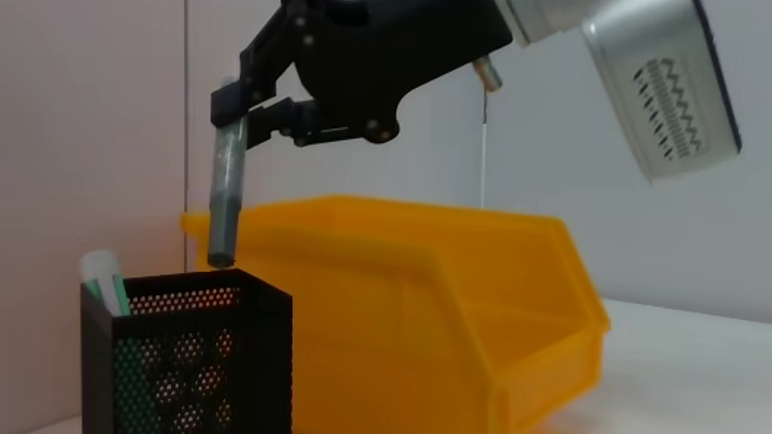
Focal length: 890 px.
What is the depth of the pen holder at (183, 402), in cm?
37.3
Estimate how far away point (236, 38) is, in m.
0.607
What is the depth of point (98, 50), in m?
0.514
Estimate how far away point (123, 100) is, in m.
0.530
